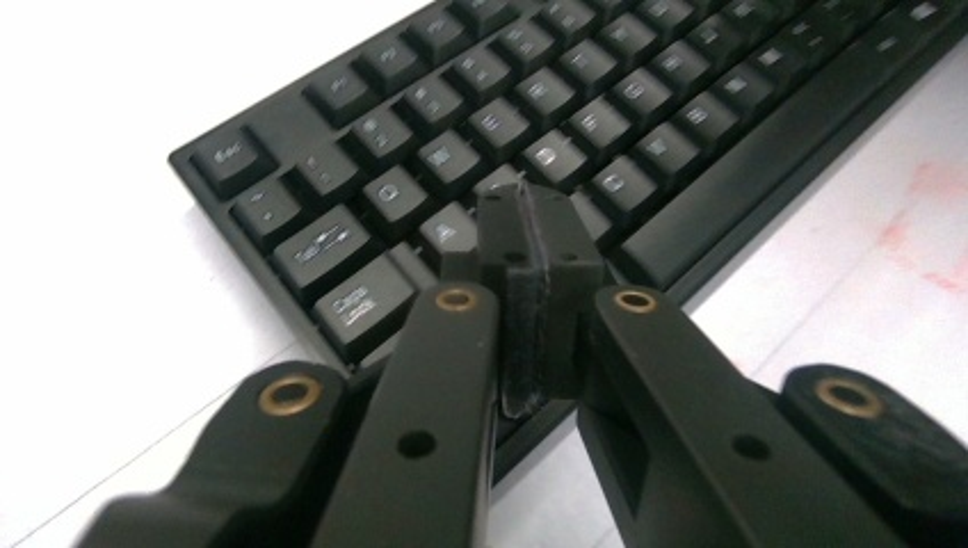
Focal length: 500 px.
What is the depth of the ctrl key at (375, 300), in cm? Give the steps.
True span ≈ 2.3 cm
Edge pixels: (328, 338), (403, 279)
Apparent span = √((403 − 328)² + (338 − 279)²) = 95 px
Distance = focal length × true span / apparent span = 500 × 2.3 / 95 = 12.1 cm
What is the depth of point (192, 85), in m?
0.17
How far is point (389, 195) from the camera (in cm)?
13.5
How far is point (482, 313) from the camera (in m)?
0.07
